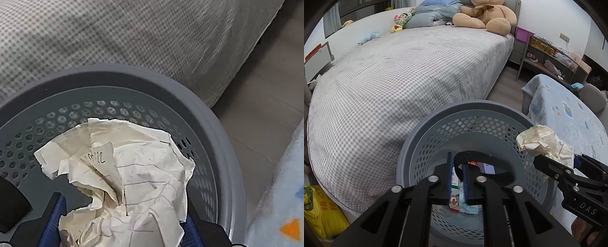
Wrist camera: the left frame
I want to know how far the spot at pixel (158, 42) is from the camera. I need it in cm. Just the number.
39.6
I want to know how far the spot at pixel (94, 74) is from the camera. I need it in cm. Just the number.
23.7
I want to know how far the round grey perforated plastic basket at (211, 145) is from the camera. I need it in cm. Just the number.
16.4
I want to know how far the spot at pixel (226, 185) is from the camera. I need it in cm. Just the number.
14.4
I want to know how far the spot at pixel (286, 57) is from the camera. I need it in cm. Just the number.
81.8
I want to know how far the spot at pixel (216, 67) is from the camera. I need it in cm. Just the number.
57.1
